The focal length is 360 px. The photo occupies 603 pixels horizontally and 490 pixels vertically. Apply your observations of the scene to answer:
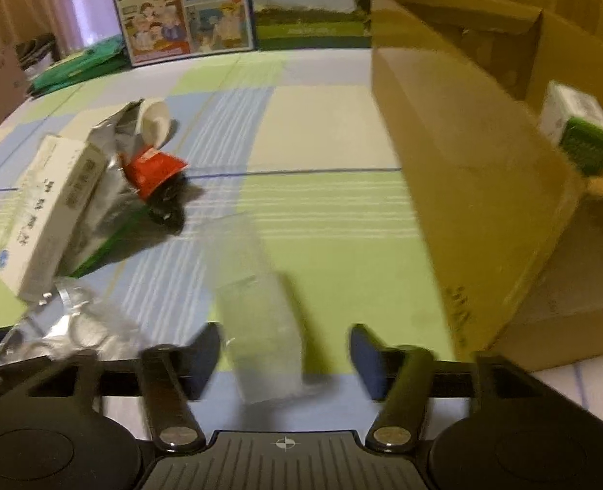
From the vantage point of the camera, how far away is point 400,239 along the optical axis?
0.243m

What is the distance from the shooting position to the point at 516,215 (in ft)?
0.367

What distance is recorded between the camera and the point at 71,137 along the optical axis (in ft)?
1.266

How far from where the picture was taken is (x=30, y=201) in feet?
0.711

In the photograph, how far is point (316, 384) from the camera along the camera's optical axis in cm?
17.7

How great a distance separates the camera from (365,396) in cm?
17.1

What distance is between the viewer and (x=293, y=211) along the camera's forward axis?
0.267m

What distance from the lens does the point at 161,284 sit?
22.7 centimetres

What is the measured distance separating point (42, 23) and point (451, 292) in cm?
193.6

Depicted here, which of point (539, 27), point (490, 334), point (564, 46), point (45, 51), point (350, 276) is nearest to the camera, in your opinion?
point (490, 334)

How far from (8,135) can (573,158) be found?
68.1 centimetres

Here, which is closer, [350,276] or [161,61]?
[350,276]

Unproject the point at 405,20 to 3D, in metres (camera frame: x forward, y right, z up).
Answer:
(0.206, 0.072, 0.151)

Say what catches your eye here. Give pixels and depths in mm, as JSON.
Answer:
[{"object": "small green-and-white box", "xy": [577, 125], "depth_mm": 126}]

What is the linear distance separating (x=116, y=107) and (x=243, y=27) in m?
0.230

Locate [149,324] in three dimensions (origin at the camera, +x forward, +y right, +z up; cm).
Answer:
(20.6, -9.3, -4.9)

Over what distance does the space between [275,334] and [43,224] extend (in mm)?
190

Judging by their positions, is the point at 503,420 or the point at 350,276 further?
the point at 350,276
